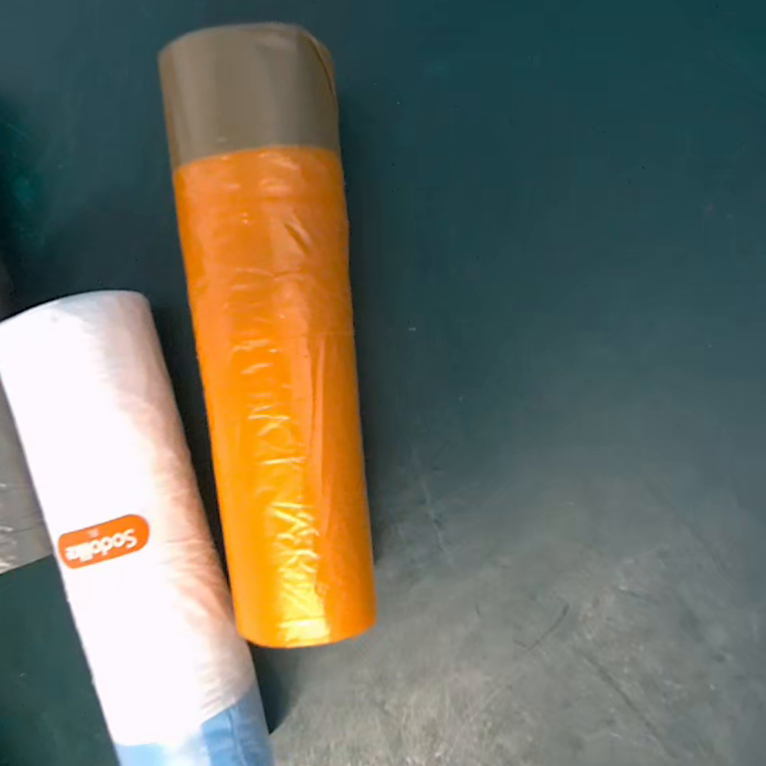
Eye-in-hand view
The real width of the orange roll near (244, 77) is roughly 1.6in.
